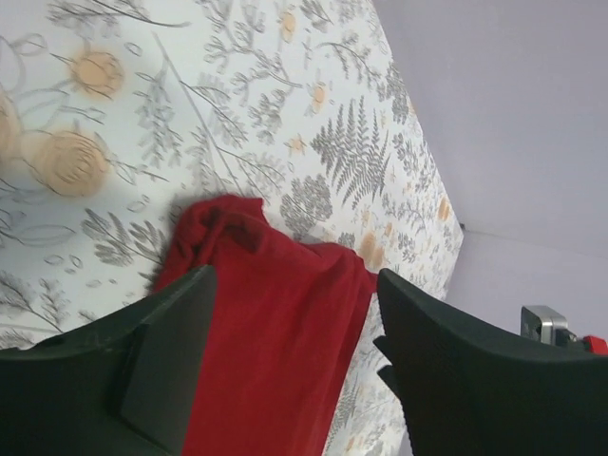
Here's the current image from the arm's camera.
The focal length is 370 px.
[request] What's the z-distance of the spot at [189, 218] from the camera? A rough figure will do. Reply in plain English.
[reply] About 0.19 m from the camera.
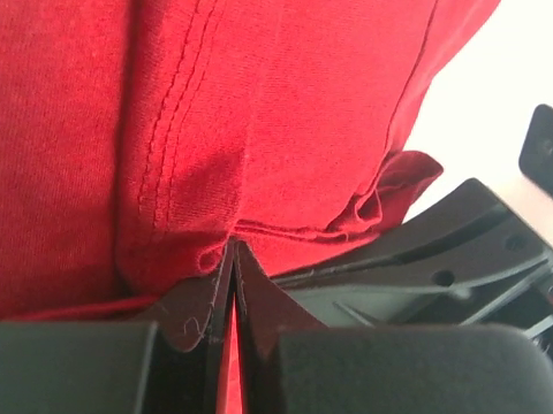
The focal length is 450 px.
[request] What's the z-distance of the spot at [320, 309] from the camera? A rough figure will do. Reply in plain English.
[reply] About 0.20 m from the camera.
